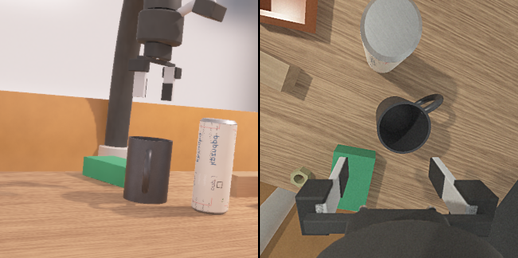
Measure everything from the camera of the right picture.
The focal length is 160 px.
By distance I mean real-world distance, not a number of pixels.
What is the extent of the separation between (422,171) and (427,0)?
0.964 feet

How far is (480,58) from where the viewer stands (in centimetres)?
27.5

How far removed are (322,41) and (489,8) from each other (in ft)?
0.869

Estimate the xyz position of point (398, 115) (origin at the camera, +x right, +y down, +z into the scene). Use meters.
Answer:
(0.015, -0.025, 0.283)

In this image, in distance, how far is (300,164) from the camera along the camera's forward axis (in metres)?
0.295

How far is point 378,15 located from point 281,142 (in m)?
0.274

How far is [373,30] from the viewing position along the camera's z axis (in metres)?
0.128

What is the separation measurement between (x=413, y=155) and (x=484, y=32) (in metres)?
0.237

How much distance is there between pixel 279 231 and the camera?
1.524ft

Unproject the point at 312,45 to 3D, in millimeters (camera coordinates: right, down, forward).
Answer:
(-125, -134, 242)

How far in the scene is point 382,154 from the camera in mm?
305

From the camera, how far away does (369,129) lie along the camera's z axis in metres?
0.289

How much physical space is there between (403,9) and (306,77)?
0.648 ft

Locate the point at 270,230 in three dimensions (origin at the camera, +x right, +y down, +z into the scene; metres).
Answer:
(-0.345, 0.294, 0.424)

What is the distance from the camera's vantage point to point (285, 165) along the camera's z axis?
0.292 m

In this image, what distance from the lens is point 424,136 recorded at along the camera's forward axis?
21.0cm

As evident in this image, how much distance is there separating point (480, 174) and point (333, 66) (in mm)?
352

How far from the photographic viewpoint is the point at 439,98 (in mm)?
211
